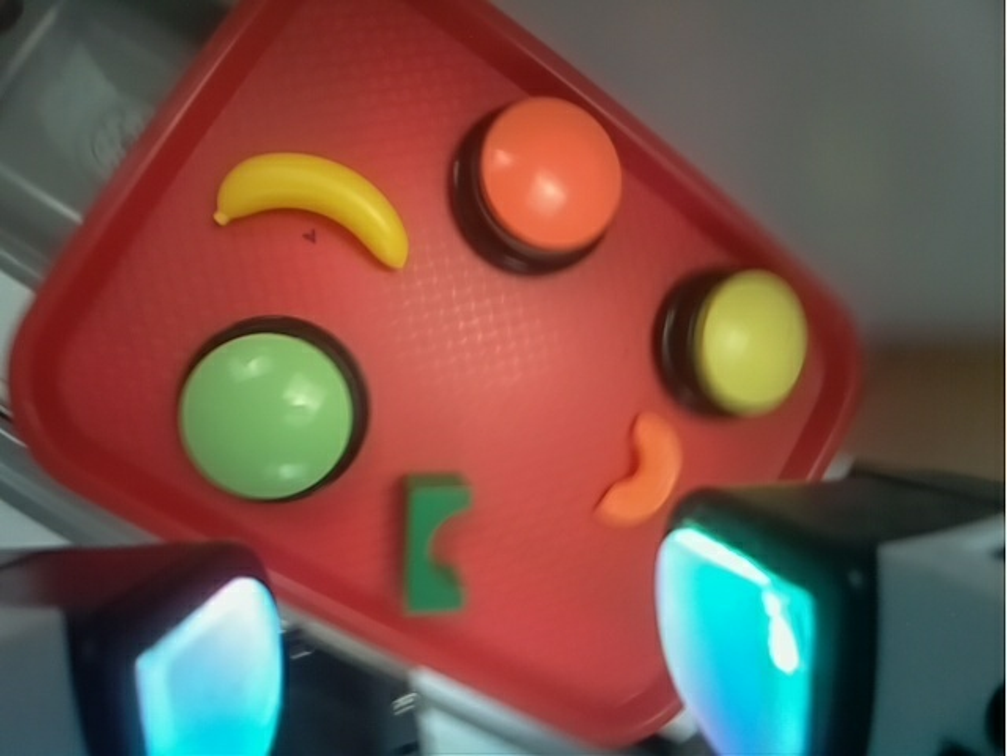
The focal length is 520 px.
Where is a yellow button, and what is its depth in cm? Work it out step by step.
Pixel: (749, 342)
Endpoints: (750, 271), (750, 415)
Size in the image = 415 - 271 = 144 px
Real size ~ 7.7 cm
Depth = focal length * real size / size in the image = 520 * 7.7 / 144 = 27.8 cm
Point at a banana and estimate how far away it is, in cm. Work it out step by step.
Pixel: (274, 180)
Endpoints: (226, 179), (401, 224)
Size in the image = sqrt((401 - 226)**2 + (224 - 179)**2) = 181 px
Real size ~ 7.6 cm
Depth = focal length * real size / size in the image = 520 * 7.6 / 181 = 21.8 cm
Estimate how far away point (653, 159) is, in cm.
27.1
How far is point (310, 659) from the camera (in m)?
0.25
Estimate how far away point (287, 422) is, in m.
0.21
